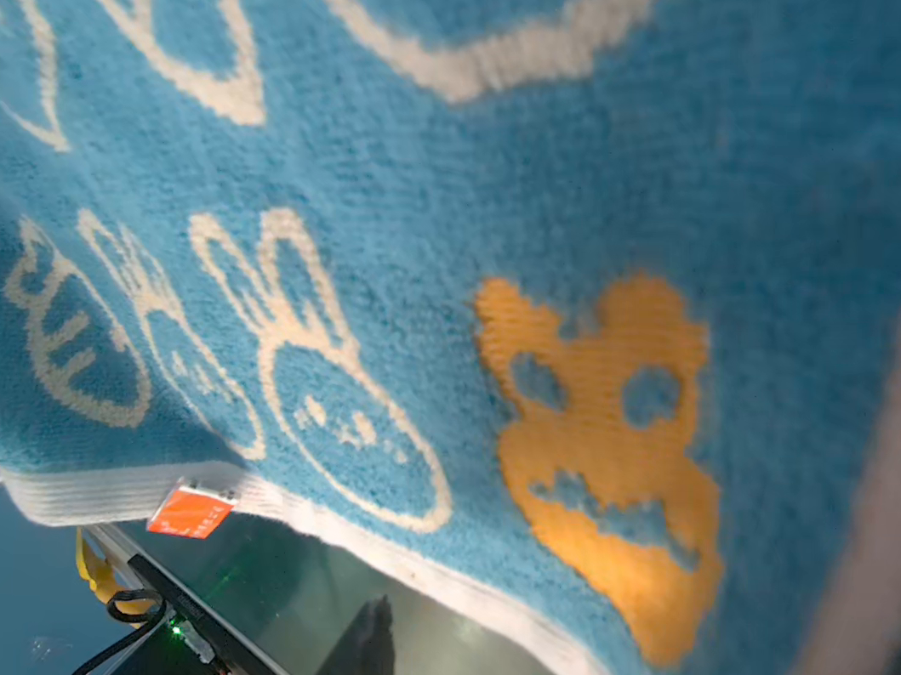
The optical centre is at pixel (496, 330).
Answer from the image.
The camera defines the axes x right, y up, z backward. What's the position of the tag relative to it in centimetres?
(-8.3, -5.1, -15.2)
